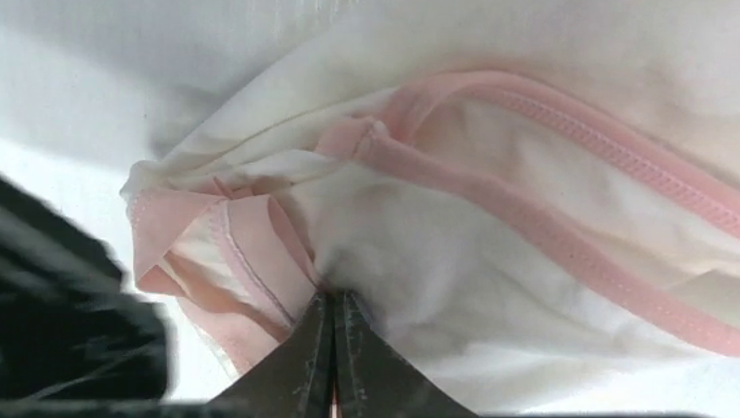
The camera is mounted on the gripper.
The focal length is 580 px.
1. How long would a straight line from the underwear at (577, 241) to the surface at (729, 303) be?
Approx. 3.5 centimetres.
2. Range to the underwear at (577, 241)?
Approx. 11.9 centimetres.
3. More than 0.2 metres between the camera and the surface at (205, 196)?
No.
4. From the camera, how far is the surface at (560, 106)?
Approx. 11.4 centimetres.
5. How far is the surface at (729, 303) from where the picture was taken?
Approx. 12.2 centimetres.
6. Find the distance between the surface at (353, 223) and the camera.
Approx. 13.1 centimetres.
